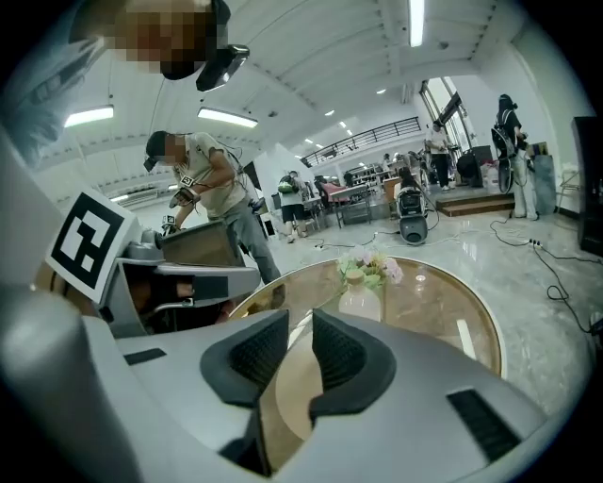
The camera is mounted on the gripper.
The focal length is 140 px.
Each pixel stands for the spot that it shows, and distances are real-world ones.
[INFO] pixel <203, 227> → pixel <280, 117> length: 3.31 meters
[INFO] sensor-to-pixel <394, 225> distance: 1.99 meters
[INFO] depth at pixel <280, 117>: 2.62 meters
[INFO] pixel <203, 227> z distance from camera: 0.66 meters
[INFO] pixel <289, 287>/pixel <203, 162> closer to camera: Pixel <289, 287>
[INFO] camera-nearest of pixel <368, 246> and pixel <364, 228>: Pixel <368, 246>
